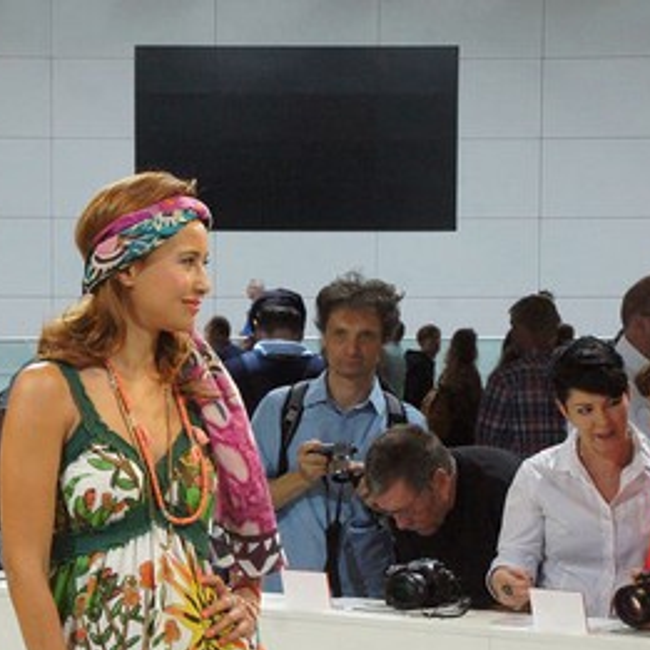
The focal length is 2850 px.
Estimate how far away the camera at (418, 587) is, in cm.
615.0
